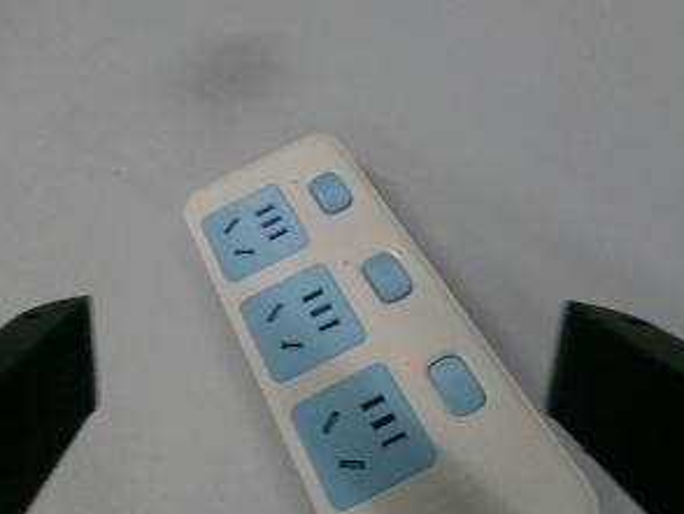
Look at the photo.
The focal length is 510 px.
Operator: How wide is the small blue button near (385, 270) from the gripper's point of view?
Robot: 13mm
